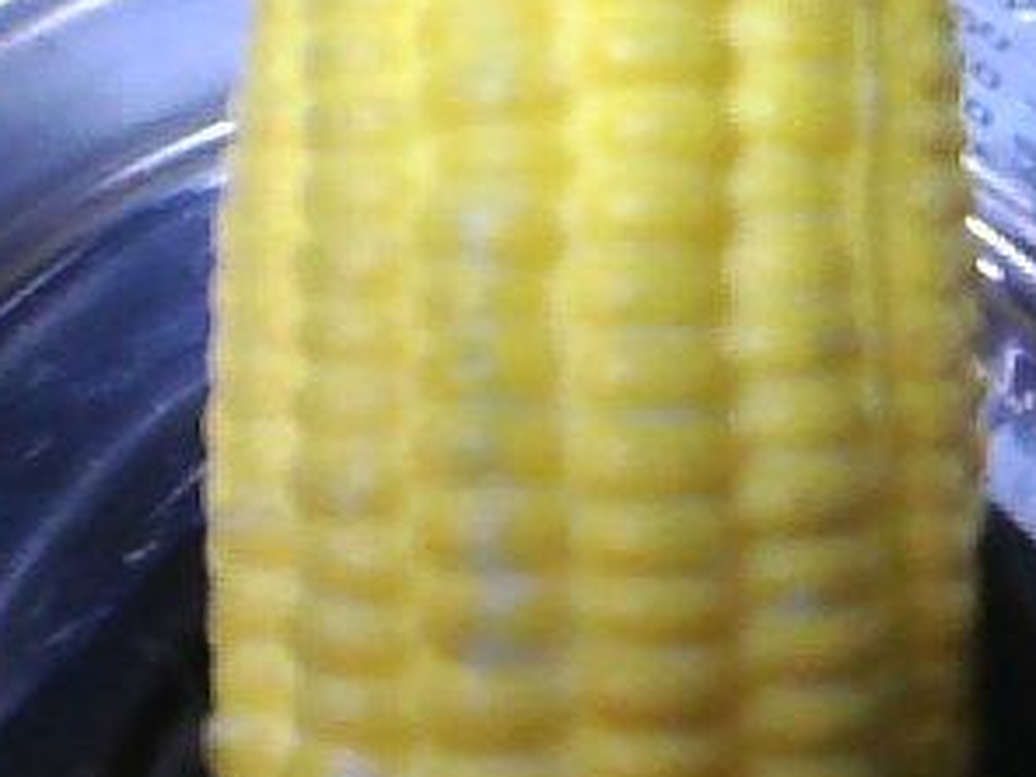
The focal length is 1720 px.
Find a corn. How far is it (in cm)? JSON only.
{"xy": [589, 547], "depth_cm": 7.6}
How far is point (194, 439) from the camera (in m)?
0.191
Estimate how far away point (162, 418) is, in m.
0.191
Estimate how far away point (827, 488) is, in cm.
8.0
